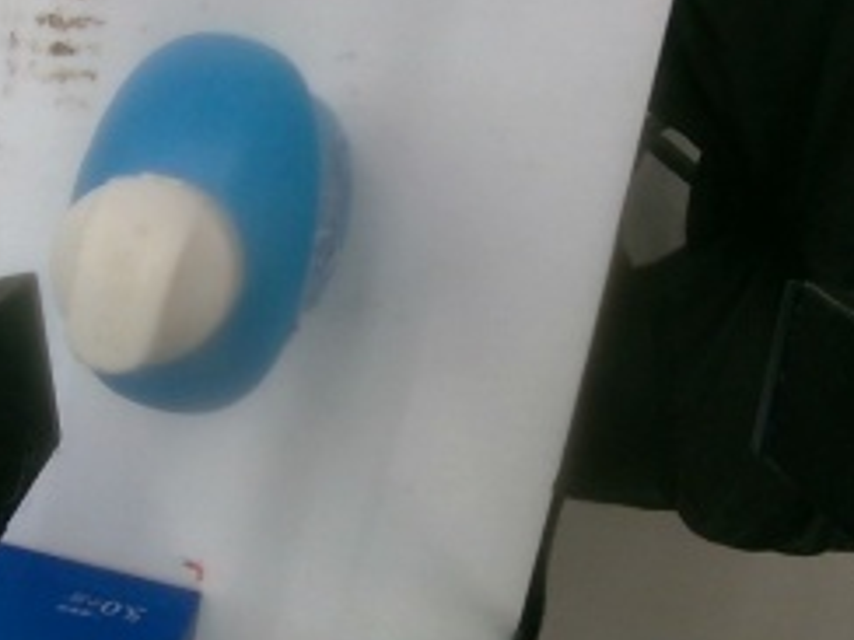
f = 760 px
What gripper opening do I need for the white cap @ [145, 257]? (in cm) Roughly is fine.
approx. 3 cm
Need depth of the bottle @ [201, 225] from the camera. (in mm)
approx. 130 mm
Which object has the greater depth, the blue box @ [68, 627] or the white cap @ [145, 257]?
the blue box
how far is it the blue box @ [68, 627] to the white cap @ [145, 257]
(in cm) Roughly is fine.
approx. 23 cm
